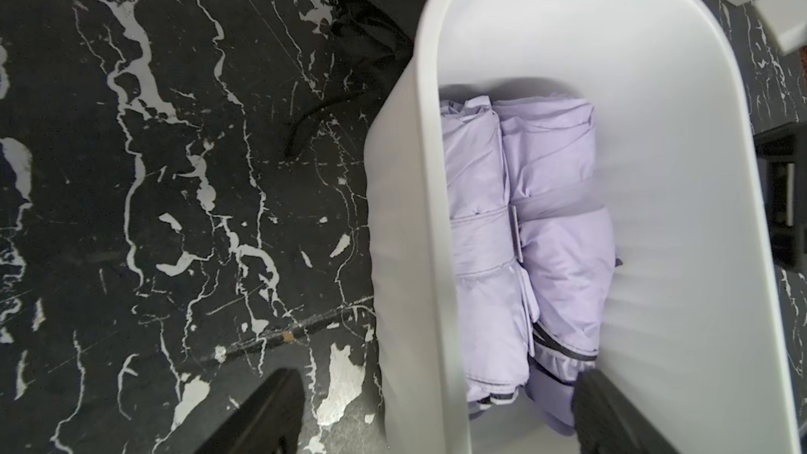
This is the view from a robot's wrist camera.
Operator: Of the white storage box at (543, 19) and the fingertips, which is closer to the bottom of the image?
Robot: the fingertips
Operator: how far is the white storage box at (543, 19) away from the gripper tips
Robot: 142 millimeters
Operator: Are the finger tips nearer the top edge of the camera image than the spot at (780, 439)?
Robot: yes
